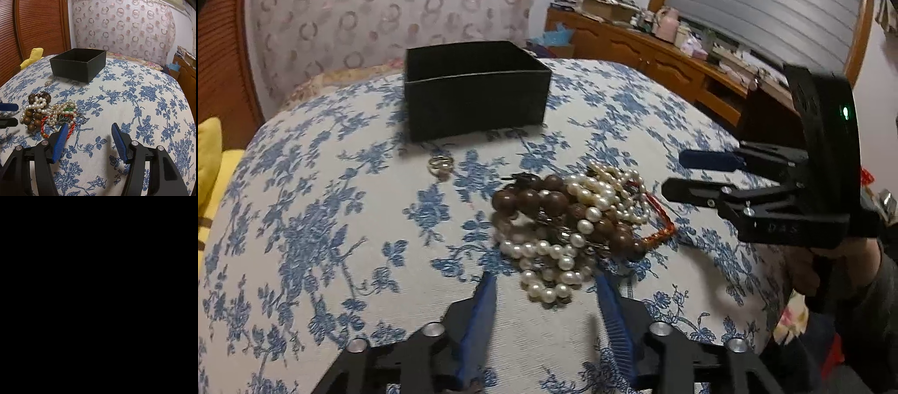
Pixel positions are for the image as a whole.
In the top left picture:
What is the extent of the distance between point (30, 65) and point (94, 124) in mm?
455

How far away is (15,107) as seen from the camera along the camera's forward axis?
140 mm

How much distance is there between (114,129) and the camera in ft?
0.362

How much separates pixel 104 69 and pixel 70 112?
0.197 m

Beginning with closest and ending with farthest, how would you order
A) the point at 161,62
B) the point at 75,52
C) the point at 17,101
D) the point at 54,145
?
the point at 54,145, the point at 17,101, the point at 75,52, the point at 161,62

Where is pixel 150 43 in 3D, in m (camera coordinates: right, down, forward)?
(1.127, -1.143, 1.495)

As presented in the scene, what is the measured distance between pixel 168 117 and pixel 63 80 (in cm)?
27.8

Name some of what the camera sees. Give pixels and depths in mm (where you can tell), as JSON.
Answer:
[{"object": "flowered cloth", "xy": [135, 105], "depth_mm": 178}, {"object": "slatted wooden door", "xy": [15, 37]}, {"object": "yellow cushion", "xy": [33, 58], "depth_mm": 527}]

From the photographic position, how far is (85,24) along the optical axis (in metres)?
1.621

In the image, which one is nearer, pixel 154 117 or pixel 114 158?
pixel 114 158

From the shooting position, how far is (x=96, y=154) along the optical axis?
0.361 feet

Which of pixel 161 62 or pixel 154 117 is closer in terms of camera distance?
pixel 154 117

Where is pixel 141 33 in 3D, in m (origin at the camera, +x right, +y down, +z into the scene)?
(0.938, -1.330, 1.426)

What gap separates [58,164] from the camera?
0.094 m

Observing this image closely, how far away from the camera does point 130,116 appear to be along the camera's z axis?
159 millimetres

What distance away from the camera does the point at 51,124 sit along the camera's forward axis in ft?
0.447

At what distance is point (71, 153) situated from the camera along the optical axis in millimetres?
108

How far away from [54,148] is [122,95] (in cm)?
17.0
